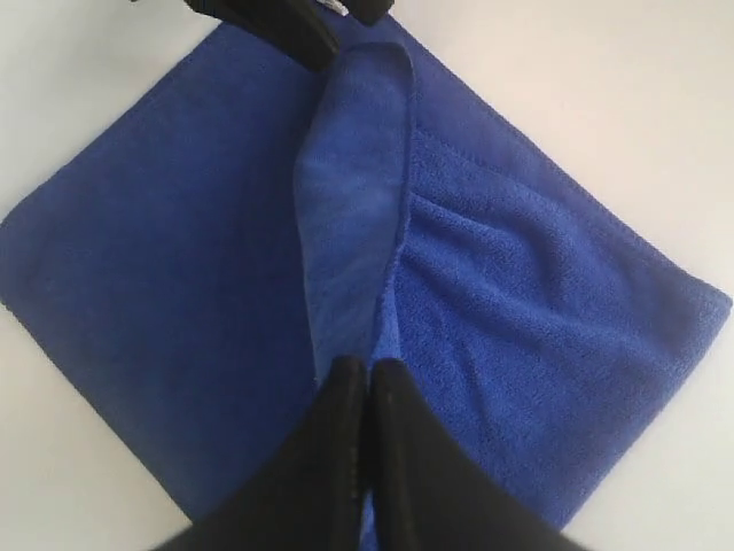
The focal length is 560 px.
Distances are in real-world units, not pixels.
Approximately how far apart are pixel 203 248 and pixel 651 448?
27.0cm

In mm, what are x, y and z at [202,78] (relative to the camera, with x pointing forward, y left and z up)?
(352, 101, 107)

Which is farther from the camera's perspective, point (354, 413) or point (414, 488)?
point (354, 413)

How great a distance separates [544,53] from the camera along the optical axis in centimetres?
34.7

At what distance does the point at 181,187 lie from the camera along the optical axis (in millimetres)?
339

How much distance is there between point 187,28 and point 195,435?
24.9 centimetres

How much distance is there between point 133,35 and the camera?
14.35 inches

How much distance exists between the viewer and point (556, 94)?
0.34 m

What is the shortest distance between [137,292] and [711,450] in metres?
0.33

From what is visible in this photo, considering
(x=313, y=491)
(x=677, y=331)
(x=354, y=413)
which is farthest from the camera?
(x=677, y=331)

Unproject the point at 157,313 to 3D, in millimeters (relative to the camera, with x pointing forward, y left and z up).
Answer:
(327, 120, -36)

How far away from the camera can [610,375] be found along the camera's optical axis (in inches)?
11.80

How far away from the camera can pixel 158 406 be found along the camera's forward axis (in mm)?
317

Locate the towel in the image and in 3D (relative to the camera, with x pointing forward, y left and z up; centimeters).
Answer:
(150,264), at (33.2, 12.6, -0.8)

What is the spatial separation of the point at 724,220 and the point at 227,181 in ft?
0.94

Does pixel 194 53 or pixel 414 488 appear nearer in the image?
pixel 414 488

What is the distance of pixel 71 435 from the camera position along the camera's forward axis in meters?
0.32

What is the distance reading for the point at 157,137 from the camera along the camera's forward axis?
0.35 meters
